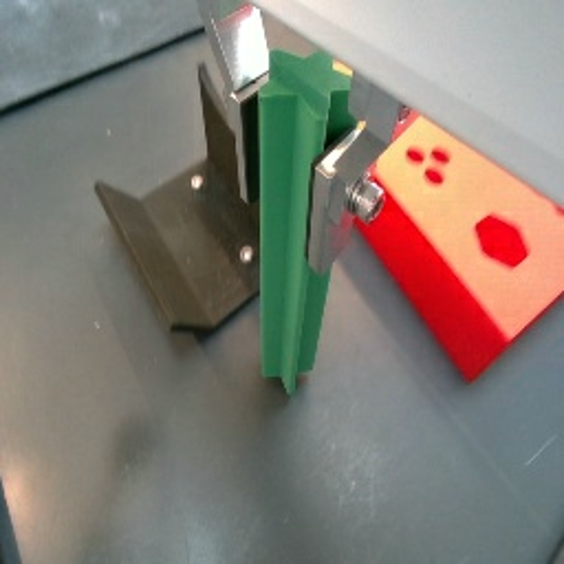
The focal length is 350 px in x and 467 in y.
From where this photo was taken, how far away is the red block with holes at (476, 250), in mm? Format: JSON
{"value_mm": 226}
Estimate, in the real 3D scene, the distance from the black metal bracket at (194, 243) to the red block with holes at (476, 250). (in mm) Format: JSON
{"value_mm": 205}
